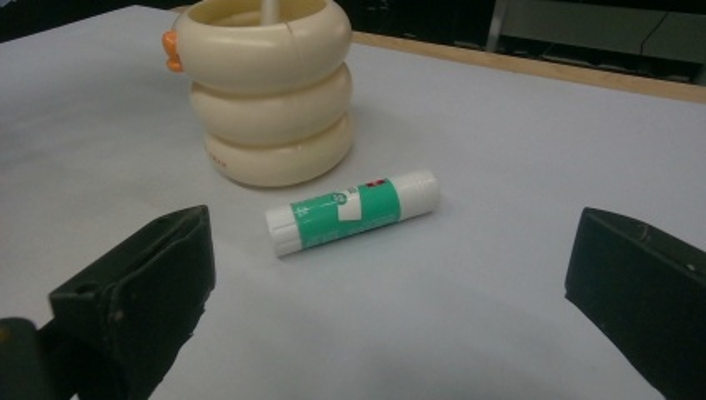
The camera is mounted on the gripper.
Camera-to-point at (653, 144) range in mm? 266 mm
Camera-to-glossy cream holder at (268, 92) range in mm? 190 mm
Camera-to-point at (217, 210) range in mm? 223 mm
